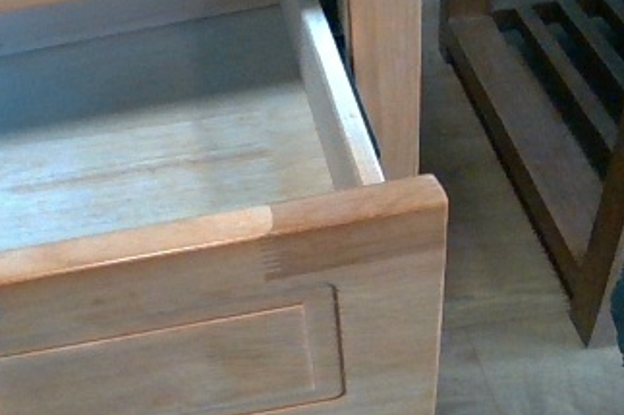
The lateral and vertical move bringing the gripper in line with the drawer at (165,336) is 3 cm left and 15 cm down.
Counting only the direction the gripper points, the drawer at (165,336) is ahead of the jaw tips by 13 cm.
